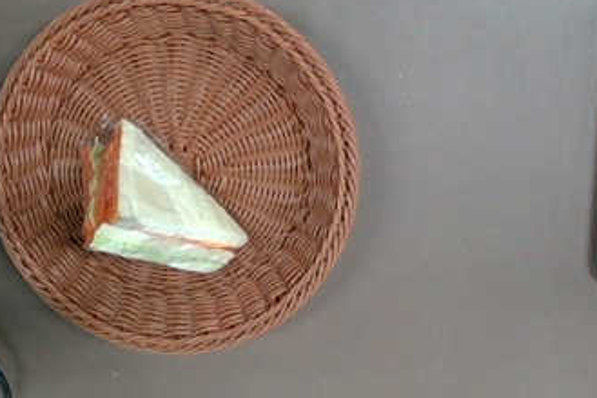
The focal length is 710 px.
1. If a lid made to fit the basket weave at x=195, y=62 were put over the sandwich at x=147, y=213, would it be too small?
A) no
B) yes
A)
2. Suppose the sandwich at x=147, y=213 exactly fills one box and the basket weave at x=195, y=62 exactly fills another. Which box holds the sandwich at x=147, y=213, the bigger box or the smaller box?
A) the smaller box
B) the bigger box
A)
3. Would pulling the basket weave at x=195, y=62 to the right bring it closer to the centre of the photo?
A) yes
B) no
A)
